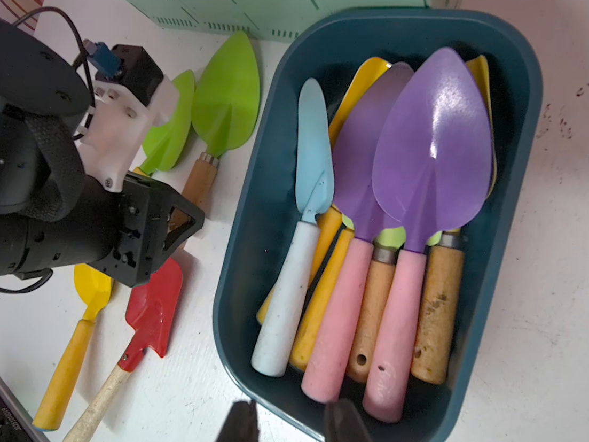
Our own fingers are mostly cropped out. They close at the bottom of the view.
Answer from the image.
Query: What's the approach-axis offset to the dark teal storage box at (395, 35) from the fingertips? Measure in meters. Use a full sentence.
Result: In the pointing direction, the distance still to close between the jaws and the dark teal storage box at (395, 35) is 0.195 meters.
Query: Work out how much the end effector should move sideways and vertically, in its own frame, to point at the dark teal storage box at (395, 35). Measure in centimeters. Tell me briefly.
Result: Move 6.1 centimeters to the right and 8.3 centimeters up.
